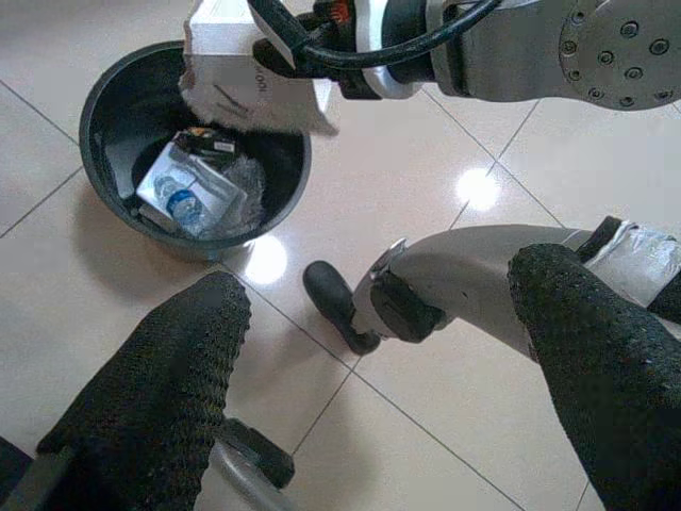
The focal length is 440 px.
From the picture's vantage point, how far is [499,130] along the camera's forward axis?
83.7cm

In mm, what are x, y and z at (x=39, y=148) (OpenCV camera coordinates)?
(-430, -156, 603)

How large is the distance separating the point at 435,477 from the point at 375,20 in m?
0.732

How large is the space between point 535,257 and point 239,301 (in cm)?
6.6

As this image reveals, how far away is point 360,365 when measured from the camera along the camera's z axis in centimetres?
71.1

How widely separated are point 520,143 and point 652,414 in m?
0.887

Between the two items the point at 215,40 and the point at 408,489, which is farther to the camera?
the point at 408,489

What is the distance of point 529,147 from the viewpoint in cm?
85.8

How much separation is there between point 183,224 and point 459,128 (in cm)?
52.5

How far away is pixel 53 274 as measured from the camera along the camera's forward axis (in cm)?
60.1

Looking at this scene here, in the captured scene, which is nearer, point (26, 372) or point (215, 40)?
point (215, 40)

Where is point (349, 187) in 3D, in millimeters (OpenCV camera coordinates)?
(10, -120, 732)

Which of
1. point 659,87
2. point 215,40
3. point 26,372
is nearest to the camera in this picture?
point 659,87

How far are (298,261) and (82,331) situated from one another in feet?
1.070

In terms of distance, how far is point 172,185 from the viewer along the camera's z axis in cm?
59.3

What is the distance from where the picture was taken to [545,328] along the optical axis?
0.282 ft

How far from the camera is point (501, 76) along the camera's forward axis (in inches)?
7.32

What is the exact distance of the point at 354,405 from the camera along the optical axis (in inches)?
27.63

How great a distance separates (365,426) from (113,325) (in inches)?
16.43

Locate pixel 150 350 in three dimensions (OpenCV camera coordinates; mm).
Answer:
(-31, 15, 69)

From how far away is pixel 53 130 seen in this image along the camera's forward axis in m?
0.608

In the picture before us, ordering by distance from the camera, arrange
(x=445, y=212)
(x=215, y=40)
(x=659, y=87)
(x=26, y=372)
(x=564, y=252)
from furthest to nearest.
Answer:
(x=445, y=212) > (x=26, y=372) > (x=215, y=40) > (x=659, y=87) > (x=564, y=252)

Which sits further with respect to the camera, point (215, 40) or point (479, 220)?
point (479, 220)
